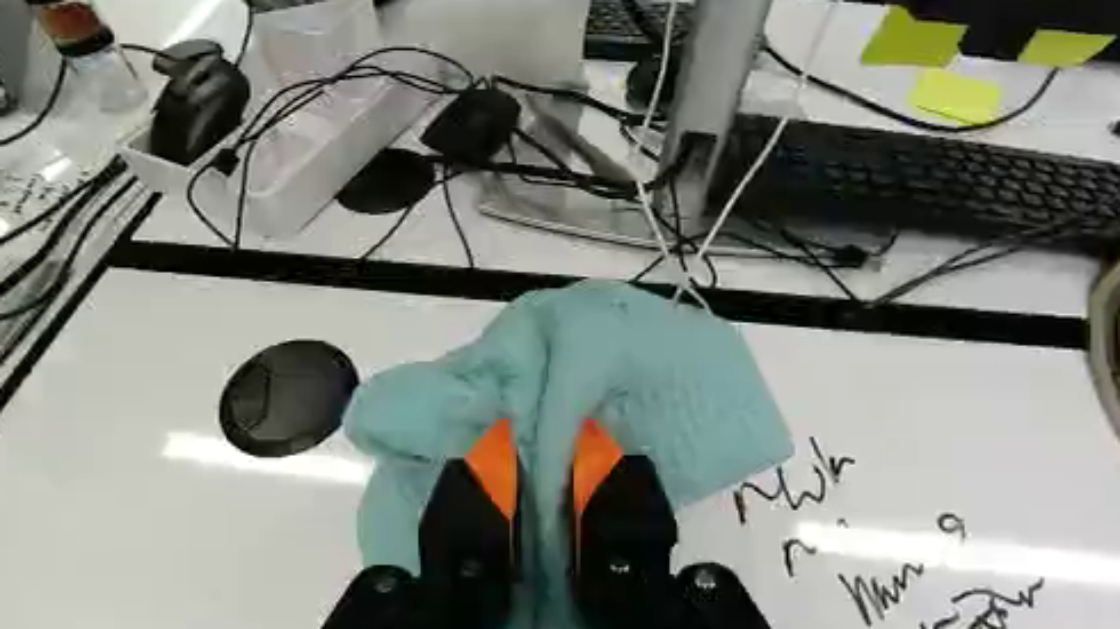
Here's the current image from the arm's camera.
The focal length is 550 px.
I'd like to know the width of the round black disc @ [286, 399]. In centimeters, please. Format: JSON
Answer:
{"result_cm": 8.8}
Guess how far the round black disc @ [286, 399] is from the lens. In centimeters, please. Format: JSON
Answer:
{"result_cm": 36.0}
